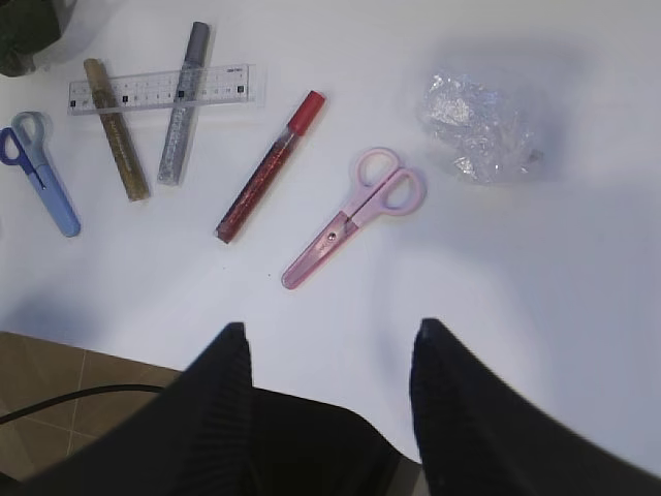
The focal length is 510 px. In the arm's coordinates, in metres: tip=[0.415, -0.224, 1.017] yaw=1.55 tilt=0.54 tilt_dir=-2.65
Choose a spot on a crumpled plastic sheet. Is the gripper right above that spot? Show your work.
Crumpled plastic sheet: at (478, 126)
Spot straight below the gripper: (419, 277)
Gap right in the picture ~ 0.040 m
Gap up in the picture ~ 0.095 m
Picture right, in the arm's axes = (cos(yaw), sin(yaw)) = (cos(1.55), sin(1.55)) = (0.021, 1.000)
Picture up, in the arm's axes = (-sin(yaw), cos(yaw)) = (-1.000, 0.021)
Move = gap right * picture right + gap up * picture up = 0.040 * (0.021, 1.000) + 0.095 * (-1.000, 0.021) = (-0.094, 0.042) m
Target = tip + move = (0.415, -0.224) + (-0.094, 0.042) = (0.321, -0.182) m
Length of the move = sqrt((-0.094)**2 + 0.042**2) = 0.103 m
Lined up (within 0.02 m)? 0.103 >= 0.02, so no
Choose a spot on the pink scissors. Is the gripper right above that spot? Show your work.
Pink scissors: at (357, 211)
Spot straight below the gripper: (419, 277)
Gap right in the picture ~ -0.042 m
Gap up in the picture ~ 0.046 m
Picture right, in the arm's axes = (cos(yaw), sin(yaw)) = (cos(1.55), sin(1.55)) = (0.021, 1.000)
Picture up, in the arm's axes = (-sin(yaw), cos(yaw)) = (-1.000, 0.021)
Move = gap right * picture right + gap up * picture up = -0.042 * (0.021, 1.000) + 0.046 * (-1.000, 0.021) = (-0.047, -0.041) m
Target = tip + move = (0.415, -0.224) + (-0.047, -0.041) = (0.368, -0.265) m
Length of the move = sqrt((-0.047)**2 + (-0.041)**2) = 0.062 m
Lined up (within 0.02 m)? 0.062 >= 0.02, so no
